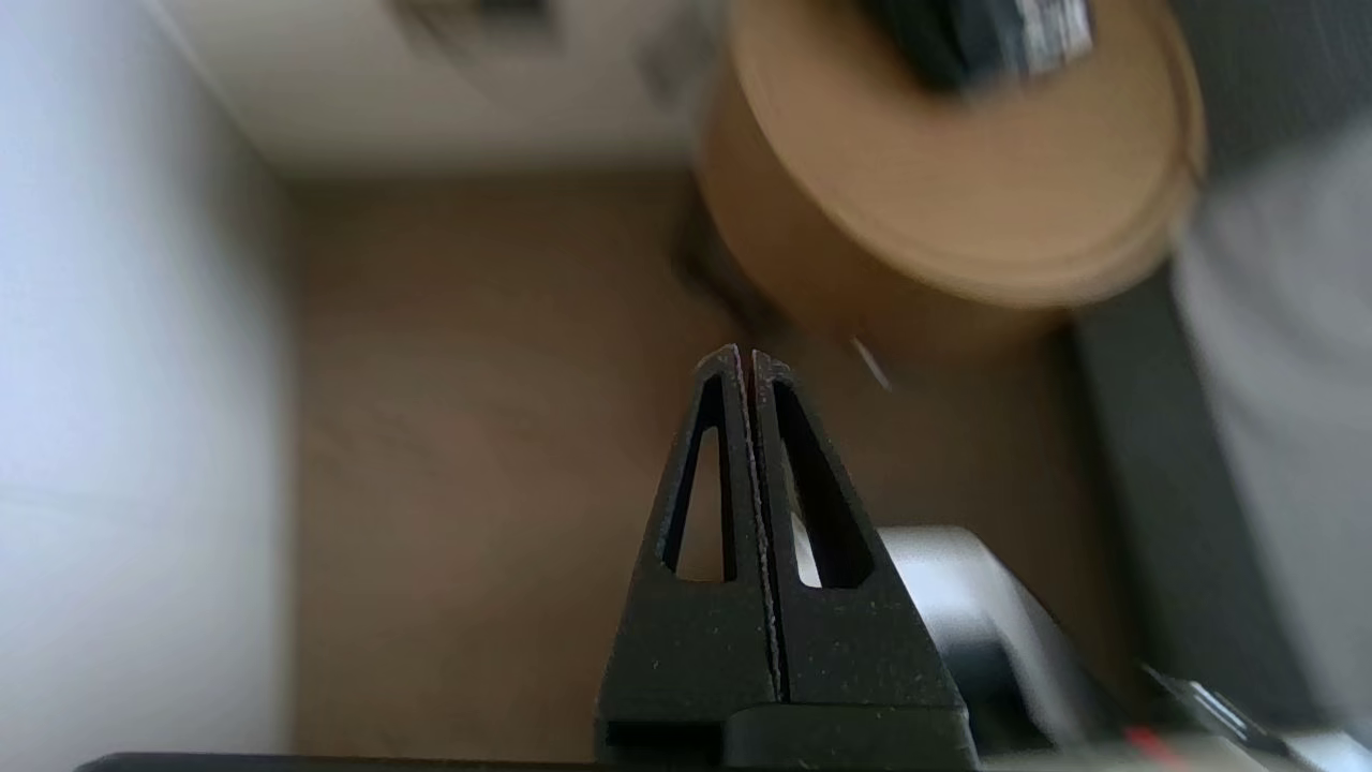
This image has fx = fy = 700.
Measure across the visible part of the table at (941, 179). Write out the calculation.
True size ≈ 41.1 cm
Edges: (698, 179), (1192, 179)
Size in pixels = 1192 - 698 = 494 px
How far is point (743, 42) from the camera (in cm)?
53.3
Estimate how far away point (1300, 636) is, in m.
0.75
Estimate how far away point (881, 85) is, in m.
0.55
